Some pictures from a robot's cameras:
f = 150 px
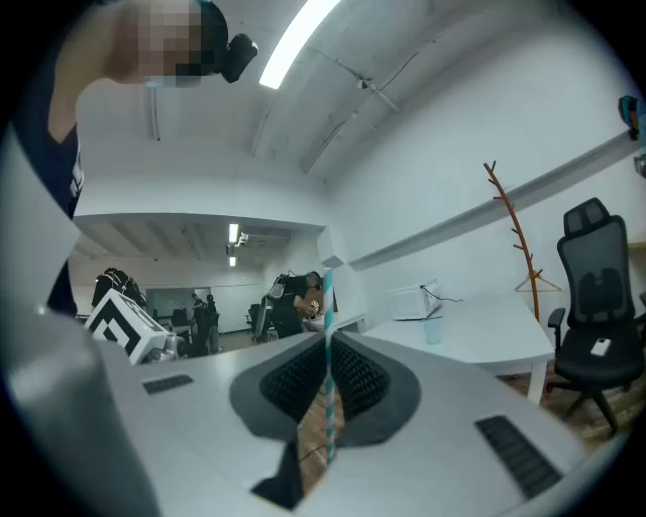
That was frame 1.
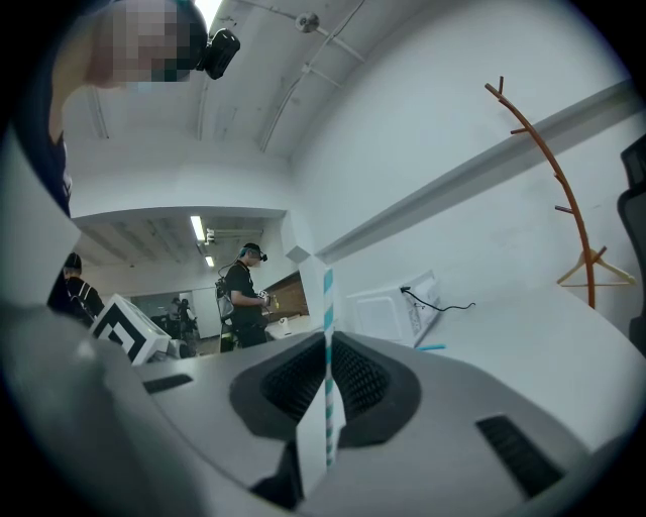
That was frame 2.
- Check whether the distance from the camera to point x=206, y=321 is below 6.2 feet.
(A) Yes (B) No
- B
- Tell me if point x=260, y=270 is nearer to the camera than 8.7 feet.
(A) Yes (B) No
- B
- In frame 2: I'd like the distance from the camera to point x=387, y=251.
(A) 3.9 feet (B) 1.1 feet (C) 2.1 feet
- A
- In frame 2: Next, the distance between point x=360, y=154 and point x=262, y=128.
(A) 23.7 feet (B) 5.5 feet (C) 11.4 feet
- B
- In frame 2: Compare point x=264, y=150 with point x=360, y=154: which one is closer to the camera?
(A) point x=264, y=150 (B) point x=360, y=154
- B
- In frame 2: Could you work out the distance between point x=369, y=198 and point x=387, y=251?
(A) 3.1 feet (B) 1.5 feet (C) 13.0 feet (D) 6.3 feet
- B
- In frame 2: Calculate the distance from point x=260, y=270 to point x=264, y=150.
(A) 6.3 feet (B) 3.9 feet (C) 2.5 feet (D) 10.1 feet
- D
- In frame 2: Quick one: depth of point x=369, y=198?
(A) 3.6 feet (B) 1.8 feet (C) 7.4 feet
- A
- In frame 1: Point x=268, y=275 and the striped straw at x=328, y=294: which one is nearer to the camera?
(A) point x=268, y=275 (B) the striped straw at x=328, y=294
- B
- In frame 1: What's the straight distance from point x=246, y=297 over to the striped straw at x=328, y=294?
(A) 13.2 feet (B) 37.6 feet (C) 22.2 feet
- C
